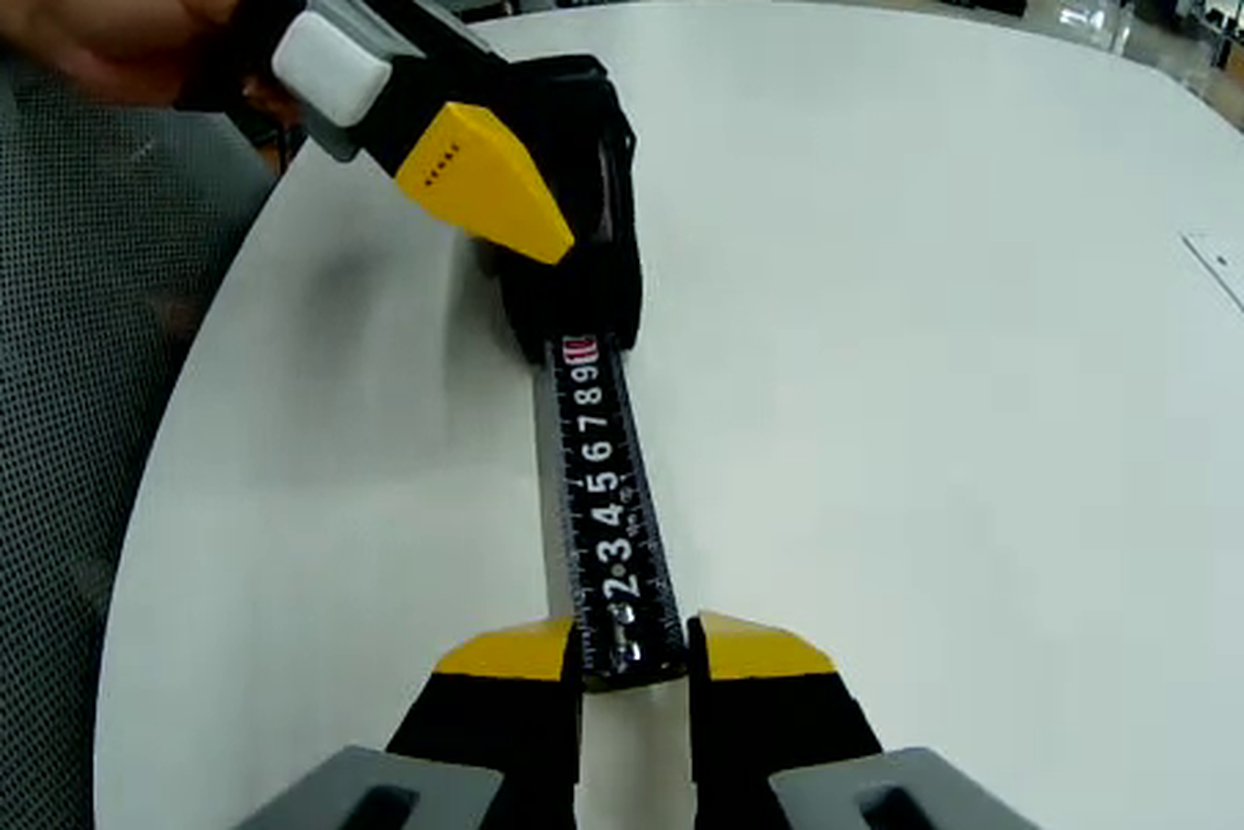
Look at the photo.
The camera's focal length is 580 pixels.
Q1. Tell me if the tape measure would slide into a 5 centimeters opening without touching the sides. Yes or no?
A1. yes

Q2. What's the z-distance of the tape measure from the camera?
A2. roughly 13 centimeters

